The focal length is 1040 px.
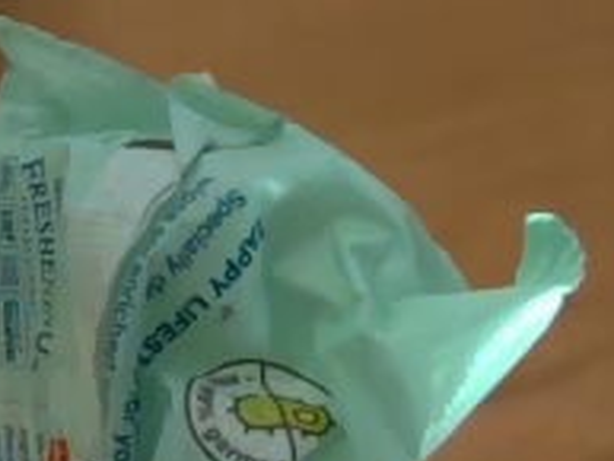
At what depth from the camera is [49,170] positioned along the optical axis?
3.97 inches

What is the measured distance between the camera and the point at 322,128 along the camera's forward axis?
0.288 metres

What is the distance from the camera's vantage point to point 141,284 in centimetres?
8.5

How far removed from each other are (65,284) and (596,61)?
29.8cm

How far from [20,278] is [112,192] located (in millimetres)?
16

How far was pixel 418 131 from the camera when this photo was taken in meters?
0.309

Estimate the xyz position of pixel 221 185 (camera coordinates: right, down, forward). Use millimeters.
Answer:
(-8, -4, 88)

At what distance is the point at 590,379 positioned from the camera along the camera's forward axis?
13.48 inches

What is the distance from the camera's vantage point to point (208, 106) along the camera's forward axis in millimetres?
100

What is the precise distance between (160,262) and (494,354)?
2.8cm

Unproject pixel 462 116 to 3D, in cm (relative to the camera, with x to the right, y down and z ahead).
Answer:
(4.5, -3.5, 32.1)

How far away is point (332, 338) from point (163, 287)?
0.046 ft

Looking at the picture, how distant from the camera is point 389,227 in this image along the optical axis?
91mm

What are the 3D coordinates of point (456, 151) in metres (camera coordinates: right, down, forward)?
(0.043, -0.024, 0.318)

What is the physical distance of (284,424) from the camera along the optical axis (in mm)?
80

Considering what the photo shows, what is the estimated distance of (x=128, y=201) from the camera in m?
0.091
